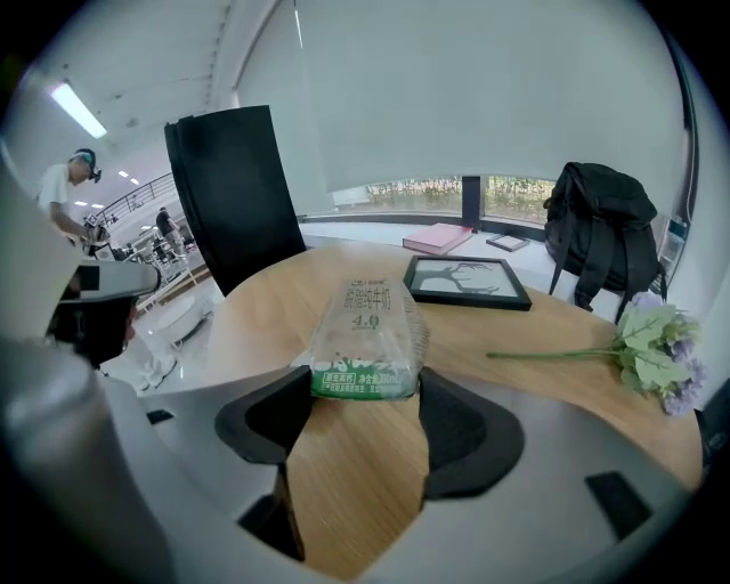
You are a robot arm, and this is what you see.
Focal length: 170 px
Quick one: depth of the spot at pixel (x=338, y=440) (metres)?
It's 0.120 metres away.
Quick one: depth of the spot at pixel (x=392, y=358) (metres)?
It's 0.077 metres away.
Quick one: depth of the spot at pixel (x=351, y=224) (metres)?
It's 1.150 metres away.
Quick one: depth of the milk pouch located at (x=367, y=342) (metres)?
It's 0.083 metres away.
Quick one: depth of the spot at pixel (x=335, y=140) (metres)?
It's 0.772 metres away.
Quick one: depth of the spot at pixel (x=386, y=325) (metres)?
It's 0.089 metres away.
